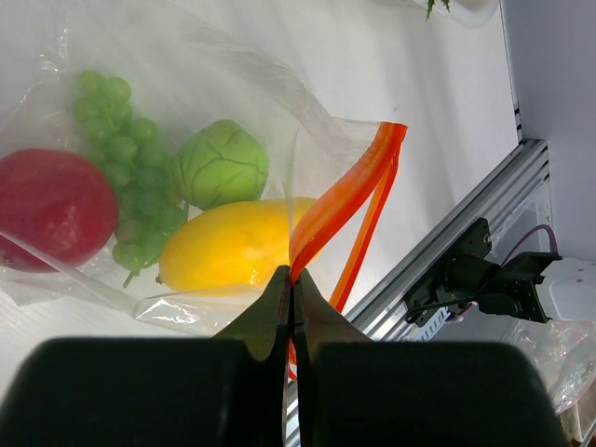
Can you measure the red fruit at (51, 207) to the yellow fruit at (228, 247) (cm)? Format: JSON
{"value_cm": 10.7}
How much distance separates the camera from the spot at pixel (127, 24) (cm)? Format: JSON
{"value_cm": 26.1}
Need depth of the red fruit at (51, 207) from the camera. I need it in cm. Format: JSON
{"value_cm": 21.3}
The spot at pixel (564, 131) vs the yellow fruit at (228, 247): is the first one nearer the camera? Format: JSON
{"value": false}
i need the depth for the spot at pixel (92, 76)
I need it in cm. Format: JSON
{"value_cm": 25.7}
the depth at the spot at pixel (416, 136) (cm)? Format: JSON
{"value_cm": 45.7}
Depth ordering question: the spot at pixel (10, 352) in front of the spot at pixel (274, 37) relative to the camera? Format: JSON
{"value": true}
